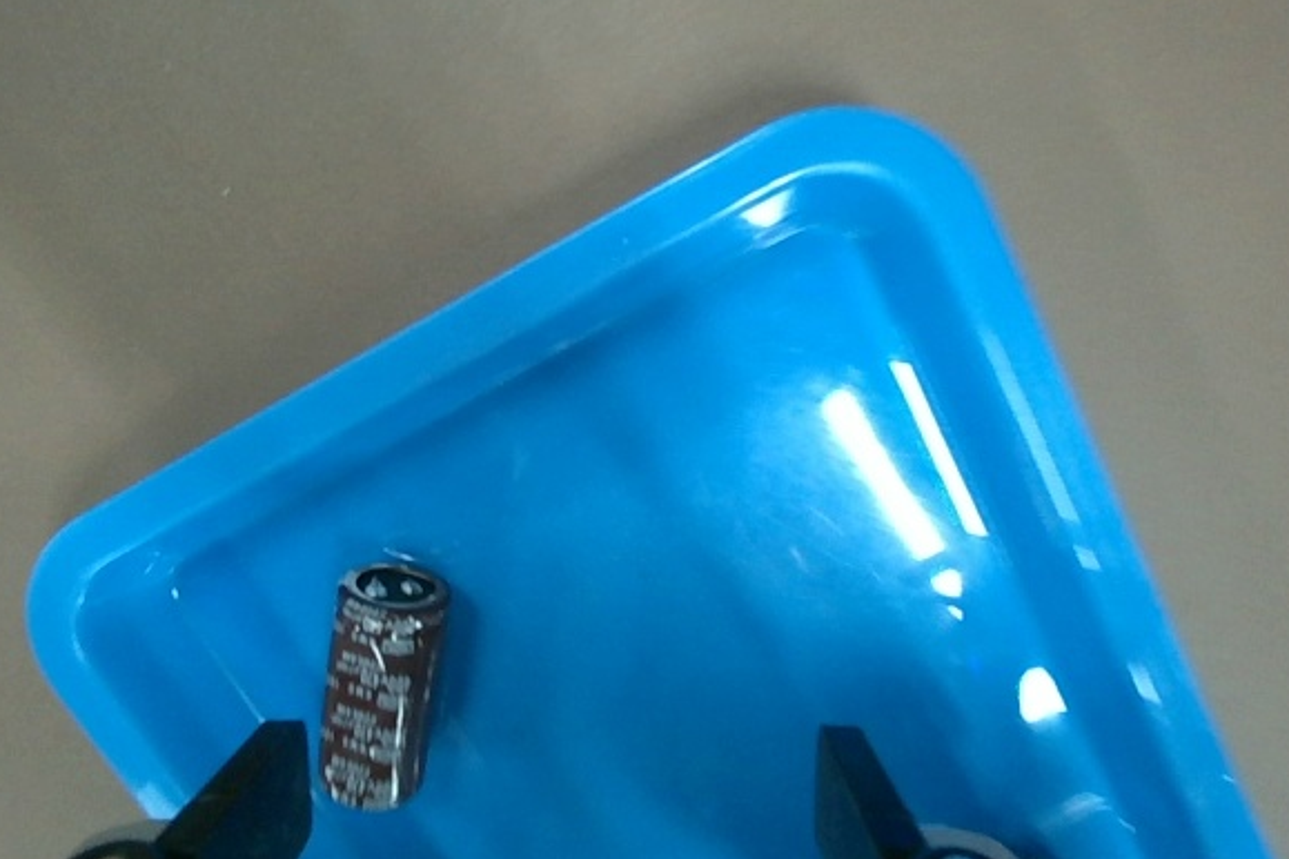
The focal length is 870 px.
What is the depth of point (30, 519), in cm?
25.0
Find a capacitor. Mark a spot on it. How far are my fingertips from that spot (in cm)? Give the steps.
Where the fingertips would meet: at (562, 771), depth ≈ 16.4 cm
Capacitor: at (381, 682), depth ≈ 22.4 cm
Forward = object depth − fingertip depth = 22.4 − 16.4 = 6.0 cm
Right of the fingertips ≈ -5.1 cm
Down from the fingertips ≈ -0.1 cm
Total distance = √(forward² + right² + down²) = √(6.0² + (-5.1)² + (-0.1)²) = 7.9 cm
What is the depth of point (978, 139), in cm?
21.2
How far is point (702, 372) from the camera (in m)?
0.227
